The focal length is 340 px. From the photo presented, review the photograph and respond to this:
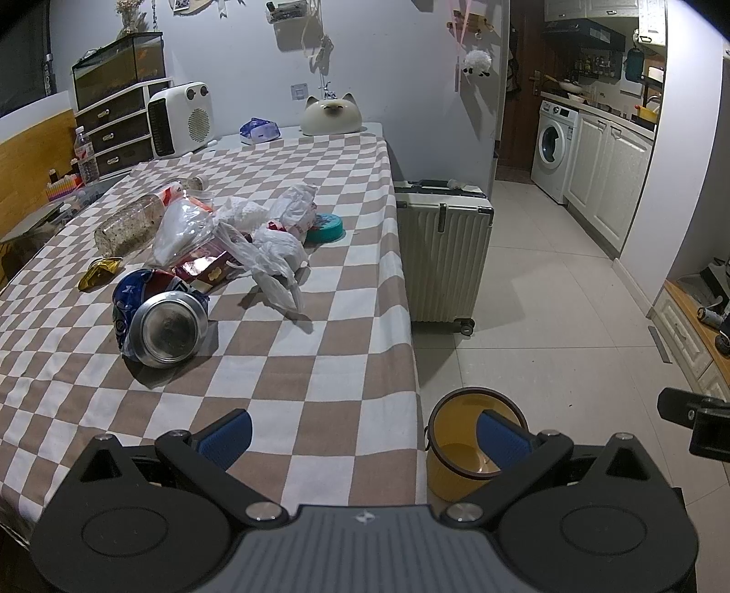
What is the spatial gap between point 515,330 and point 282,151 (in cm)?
112.0

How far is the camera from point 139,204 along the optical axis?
0.396 meters

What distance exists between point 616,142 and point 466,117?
4.568 feet

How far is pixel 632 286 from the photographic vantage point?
1489 mm

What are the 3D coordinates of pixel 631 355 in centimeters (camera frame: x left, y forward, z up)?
(-121.7, 119.7, -10.0)

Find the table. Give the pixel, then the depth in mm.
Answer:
(320,319), 285 mm

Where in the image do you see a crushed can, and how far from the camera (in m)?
(160, 319), 0.224 m

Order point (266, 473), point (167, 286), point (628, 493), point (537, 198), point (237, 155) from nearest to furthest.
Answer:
point (628, 493) < point (266, 473) < point (167, 286) < point (237, 155) < point (537, 198)

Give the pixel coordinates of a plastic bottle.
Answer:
(132, 223)

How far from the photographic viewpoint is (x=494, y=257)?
5.693ft

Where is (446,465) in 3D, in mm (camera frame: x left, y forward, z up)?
(-184, 700, -293)

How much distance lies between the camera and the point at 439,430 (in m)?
0.881

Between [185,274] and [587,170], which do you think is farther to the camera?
[587,170]

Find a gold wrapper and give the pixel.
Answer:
[98,271]

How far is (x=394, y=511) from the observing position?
0.199 feet

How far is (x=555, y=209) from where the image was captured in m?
2.267

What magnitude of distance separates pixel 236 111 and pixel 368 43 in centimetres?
50.8

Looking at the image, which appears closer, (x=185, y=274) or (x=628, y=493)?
(x=628, y=493)

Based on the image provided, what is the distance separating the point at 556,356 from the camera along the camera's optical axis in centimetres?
121.8

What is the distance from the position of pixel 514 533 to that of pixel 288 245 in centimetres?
30.5

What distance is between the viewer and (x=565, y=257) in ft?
5.775
